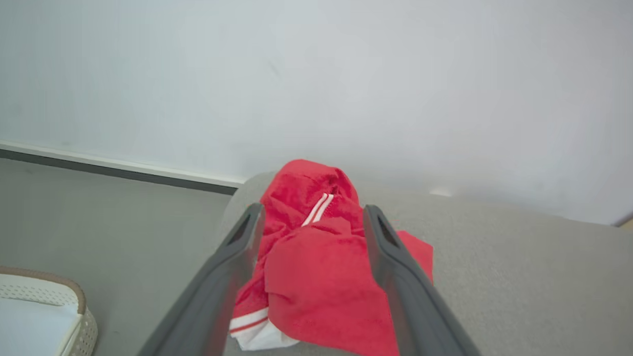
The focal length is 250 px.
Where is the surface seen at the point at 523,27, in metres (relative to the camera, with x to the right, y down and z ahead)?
(0.363, -0.265, 0.436)

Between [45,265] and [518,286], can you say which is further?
[45,265]

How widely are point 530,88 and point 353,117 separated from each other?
359mm

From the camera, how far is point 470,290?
323mm

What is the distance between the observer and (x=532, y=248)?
403 millimetres

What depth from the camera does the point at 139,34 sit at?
1.661 ft

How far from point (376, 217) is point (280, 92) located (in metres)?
0.515

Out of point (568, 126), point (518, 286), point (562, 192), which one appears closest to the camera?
point (518, 286)

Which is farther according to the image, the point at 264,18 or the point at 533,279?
the point at 264,18

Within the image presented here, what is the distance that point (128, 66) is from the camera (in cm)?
54.9

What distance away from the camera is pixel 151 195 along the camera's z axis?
2.549 feet

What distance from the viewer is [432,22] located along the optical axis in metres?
0.449

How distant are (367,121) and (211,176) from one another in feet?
1.557

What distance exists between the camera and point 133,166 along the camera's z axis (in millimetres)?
734

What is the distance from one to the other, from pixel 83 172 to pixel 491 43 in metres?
1.139

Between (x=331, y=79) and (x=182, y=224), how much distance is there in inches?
22.96

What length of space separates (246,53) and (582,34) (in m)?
0.622

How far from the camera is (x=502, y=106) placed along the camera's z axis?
0.525 m

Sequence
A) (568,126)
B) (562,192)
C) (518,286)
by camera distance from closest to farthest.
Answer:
(518,286), (568,126), (562,192)

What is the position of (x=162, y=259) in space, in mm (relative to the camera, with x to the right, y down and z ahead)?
(-409, 217, 636)

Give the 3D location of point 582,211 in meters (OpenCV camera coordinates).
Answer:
(0.770, 0.095, 0.677)

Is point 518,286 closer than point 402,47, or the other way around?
point 518,286

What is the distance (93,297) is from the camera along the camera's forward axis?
0.531 meters
